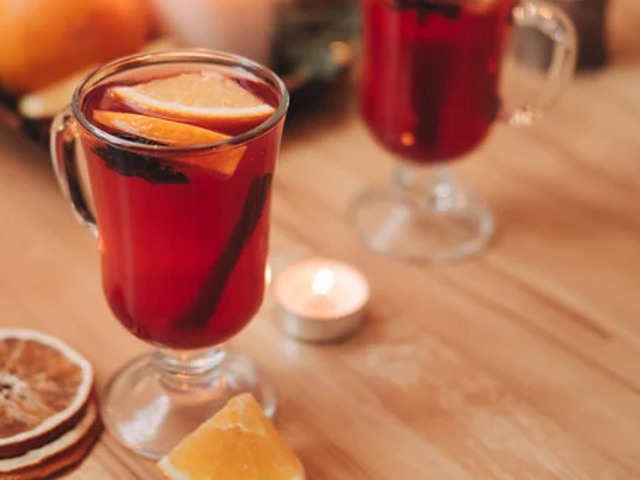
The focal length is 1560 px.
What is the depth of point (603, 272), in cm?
66.7
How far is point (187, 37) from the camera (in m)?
0.770
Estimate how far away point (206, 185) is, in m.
0.527
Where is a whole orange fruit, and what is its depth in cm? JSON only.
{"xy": [56, 15], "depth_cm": 71.5}
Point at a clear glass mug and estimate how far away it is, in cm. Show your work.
Pixel: (176, 248)
Edges: (167, 54), (178, 440)
Size in pixels = √((178 − 167)² + (440 − 54)²) = 386 px
Physical size ≈ 13.7 cm
Depth = focal length × physical size / size in pixels = 1560 × 13.7 / 386 = 55.4 cm
